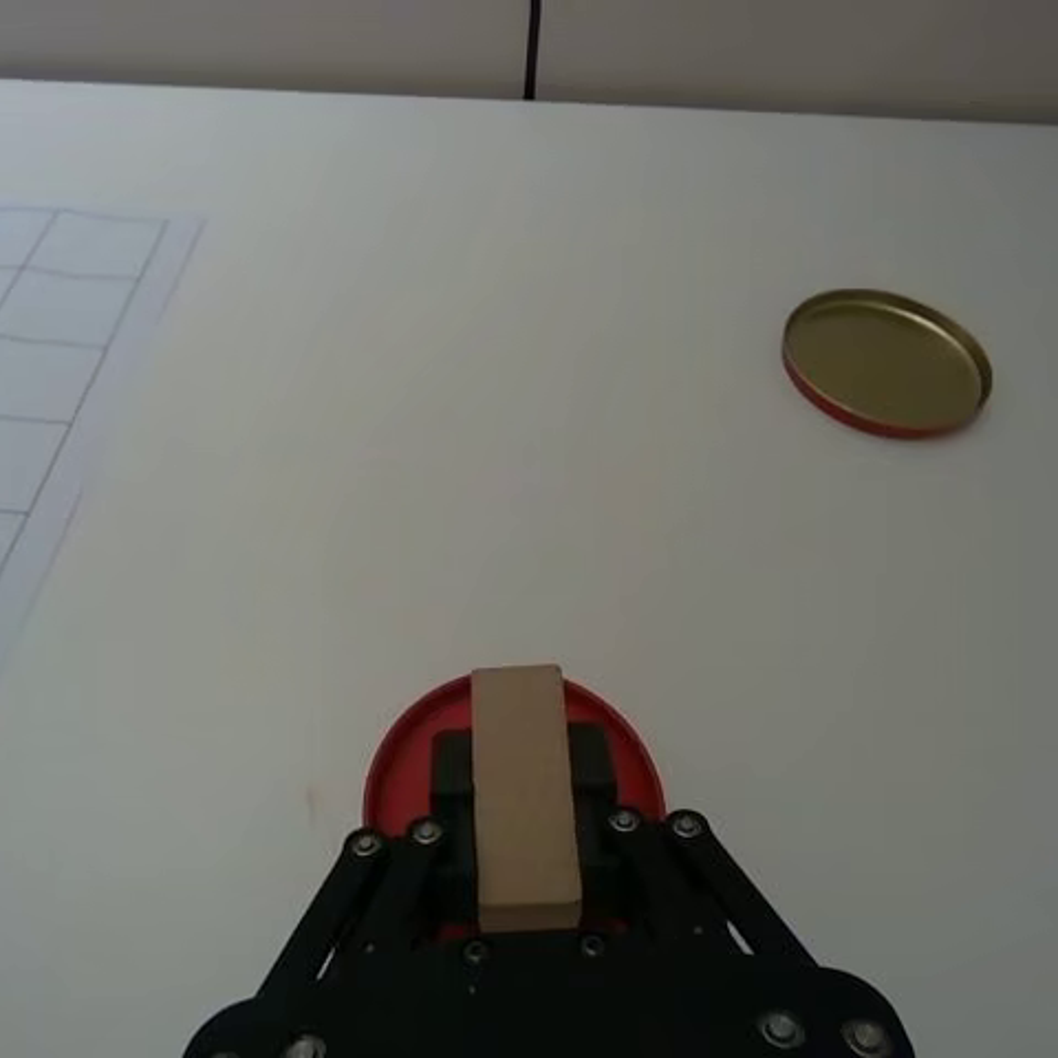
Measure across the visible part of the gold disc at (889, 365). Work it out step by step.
True span ≈ 7.0 cm
Edge pixels: (785, 331), (988, 398)
Span in pixels = √((988 − 785)² + (398 − 331)²) = 214 px
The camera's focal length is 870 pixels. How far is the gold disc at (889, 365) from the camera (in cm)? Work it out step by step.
Distance from the camera = focal length × true span ÷ span in pixels = 870 × 7.0 ÷ 214 = 28.5 cm
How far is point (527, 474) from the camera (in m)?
0.262
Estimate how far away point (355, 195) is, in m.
0.325
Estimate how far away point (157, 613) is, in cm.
23.2
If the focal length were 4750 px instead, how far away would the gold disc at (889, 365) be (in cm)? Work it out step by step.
Distance from the camera = focal length × true span ÷ span in pixels = 4750 × 7.0 ÷ 214 = 155.4 cm
